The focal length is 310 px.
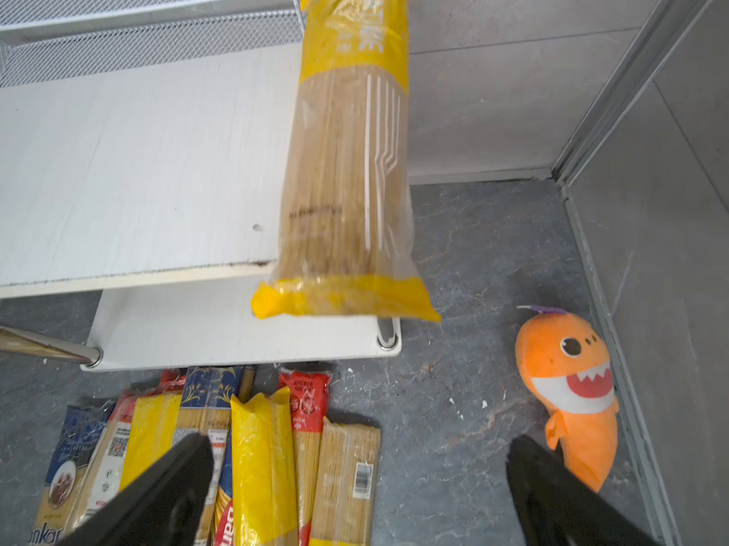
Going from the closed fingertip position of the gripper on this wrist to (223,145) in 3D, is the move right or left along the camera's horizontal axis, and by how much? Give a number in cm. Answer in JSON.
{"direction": "left", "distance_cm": 10.1}

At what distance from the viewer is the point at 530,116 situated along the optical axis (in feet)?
1.73

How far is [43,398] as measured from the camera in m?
0.52

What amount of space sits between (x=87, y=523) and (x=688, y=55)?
2.089 feet

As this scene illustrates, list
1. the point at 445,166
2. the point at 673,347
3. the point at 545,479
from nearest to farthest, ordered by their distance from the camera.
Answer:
the point at 545,479 < the point at 673,347 < the point at 445,166

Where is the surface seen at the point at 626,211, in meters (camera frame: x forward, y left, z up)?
(0.494, -0.417, 0.092)

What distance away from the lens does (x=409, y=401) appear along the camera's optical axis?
470 millimetres

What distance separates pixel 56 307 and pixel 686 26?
1.08 metres

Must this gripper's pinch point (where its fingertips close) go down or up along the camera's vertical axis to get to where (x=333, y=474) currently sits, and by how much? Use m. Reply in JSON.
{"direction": "down", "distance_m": 0.206}

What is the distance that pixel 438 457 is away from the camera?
0.44 metres

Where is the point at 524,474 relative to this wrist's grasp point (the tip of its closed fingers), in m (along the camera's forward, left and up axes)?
(-0.007, -0.048, -0.003)

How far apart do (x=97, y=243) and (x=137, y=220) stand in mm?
29

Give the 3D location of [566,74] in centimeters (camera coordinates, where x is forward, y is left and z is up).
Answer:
(46.5, -30.3, 28.0)

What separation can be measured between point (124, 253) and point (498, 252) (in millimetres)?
530

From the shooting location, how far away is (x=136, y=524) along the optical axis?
60 millimetres

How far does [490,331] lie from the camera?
49.8cm

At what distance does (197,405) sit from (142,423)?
0.09m

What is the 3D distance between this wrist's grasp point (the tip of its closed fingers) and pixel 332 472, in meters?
0.38

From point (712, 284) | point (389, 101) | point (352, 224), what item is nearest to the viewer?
point (352, 224)

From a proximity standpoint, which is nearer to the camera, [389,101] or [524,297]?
[389,101]

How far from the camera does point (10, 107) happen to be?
0.27 m

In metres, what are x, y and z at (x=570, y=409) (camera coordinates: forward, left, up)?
(0.388, -0.258, -0.161)

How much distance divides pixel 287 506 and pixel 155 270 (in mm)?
346

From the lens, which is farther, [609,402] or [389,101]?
[609,402]

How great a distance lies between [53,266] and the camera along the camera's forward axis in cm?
19.8

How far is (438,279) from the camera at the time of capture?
0.54 meters
